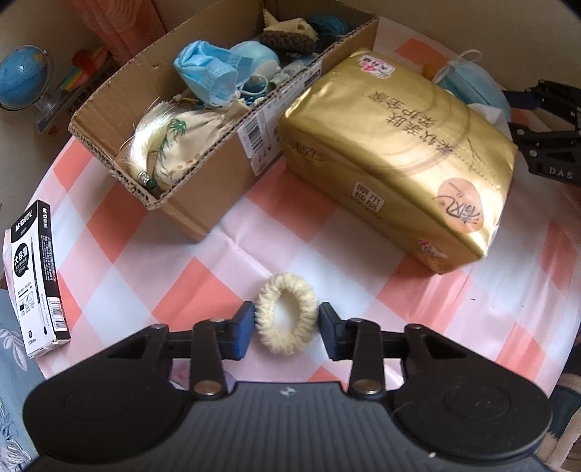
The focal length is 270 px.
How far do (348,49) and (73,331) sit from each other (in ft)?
1.057

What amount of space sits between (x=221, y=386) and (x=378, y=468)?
4.3 cm

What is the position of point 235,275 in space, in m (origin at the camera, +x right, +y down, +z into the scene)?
(-0.034, 0.021, 0.178)

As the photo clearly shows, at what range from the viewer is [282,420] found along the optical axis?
0.050 m

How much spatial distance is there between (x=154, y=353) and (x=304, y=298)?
9.0 centimetres

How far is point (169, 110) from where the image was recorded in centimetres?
19.9

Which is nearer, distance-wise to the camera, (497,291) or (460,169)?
(460,169)

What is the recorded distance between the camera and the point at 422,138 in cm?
12.5

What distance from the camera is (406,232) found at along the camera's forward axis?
0.484 feet

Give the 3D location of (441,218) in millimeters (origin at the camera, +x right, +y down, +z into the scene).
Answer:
(75, -12, 116)

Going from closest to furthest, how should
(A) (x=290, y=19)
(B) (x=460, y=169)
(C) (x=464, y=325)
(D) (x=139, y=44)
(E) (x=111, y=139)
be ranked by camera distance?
(B) (x=460, y=169) → (C) (x=464, y=325) → (E) (x=111, y=139) → (A) (x=290, y=19) → (D) (x=139, y=44)

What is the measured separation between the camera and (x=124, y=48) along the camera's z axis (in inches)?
18.65

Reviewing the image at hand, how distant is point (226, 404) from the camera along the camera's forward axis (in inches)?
2.17

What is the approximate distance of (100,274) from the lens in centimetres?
18.9

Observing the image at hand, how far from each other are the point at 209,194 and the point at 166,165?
4.7 cm

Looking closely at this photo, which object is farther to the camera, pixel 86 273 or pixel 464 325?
pixel 86 273

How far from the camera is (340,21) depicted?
0.177 metres

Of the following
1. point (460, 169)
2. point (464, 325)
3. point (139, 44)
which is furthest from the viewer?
point (139, 44)

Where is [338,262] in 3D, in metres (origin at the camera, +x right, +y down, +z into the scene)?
(0.033, 0.012, 0.174)

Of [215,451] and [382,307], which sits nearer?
[215,451]

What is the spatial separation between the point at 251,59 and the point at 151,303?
0.190 metres

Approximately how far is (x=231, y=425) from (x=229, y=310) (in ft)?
0.418

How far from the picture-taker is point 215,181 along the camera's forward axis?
0.474 ft
